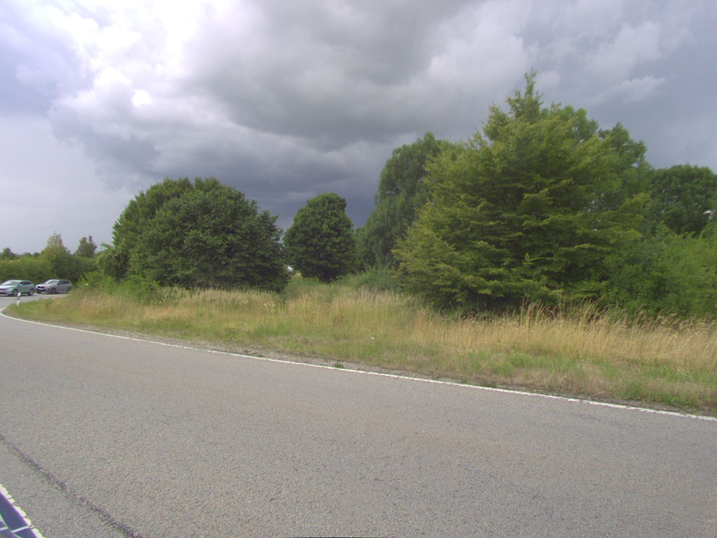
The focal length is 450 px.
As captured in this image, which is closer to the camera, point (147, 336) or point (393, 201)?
point (147, 336)

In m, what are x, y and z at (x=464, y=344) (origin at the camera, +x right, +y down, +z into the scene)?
(1.98, 1.39, 8.56)

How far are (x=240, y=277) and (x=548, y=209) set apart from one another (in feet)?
54.2

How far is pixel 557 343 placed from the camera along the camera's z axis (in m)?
7.90

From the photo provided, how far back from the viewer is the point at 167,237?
23263mm

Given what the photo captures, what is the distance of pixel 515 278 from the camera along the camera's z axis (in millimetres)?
12202

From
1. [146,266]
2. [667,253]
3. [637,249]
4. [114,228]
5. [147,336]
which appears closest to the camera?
[667,253]

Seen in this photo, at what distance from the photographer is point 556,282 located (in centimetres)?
1249

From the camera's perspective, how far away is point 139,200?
3340 cm

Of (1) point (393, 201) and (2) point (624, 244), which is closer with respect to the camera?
(2) point (624, 244)

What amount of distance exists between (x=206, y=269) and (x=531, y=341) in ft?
61.9

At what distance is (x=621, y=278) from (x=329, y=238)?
3890cm

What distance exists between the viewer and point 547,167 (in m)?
13.4

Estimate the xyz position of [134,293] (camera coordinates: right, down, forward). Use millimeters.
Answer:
(-12195, 1315, 23765)

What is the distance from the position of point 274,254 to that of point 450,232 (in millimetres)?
15474

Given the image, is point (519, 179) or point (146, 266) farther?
point (146, 266)

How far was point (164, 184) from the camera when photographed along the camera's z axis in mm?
34204

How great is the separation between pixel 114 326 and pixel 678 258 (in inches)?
657

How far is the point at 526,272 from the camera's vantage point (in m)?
12.7

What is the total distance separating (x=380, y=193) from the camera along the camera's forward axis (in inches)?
1042

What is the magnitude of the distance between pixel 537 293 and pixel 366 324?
4.64 meters

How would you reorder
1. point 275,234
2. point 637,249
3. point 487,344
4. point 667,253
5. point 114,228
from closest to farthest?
point 487,344
point 667,253
point 637,249
point 275,234
point 114,228

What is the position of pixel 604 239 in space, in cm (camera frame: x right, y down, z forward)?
(682, -79, 1275)
